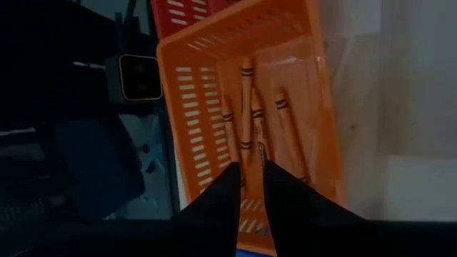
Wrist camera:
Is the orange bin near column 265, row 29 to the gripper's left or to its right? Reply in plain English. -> From the hand's current position, the orange bin near column 265, row 29 is to the right.
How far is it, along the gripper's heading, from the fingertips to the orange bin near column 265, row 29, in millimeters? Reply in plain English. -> The approach depth from the fingertips to the orange bin near column 265, row 29 is about 68 mm.
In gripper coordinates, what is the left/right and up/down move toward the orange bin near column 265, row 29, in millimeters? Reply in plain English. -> The alignment correction needed for the orange bin near column 265, row 29 in the gripper's frame is 13 mm right and 63 mm up.
